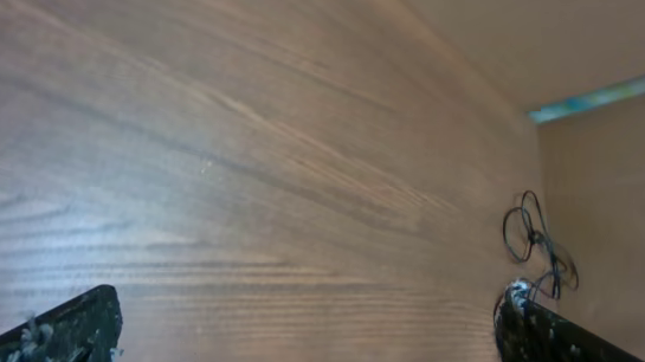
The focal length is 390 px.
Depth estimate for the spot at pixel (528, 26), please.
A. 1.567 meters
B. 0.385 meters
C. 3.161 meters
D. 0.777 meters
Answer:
D
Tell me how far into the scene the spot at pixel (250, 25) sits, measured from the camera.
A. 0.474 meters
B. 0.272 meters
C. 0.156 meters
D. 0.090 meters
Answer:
A
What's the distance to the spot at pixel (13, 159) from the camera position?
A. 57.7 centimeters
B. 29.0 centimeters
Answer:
B
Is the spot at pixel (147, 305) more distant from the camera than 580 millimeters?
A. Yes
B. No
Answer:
B
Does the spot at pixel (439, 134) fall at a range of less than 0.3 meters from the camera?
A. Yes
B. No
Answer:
B
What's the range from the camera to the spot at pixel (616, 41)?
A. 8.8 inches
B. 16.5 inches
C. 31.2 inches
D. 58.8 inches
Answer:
C
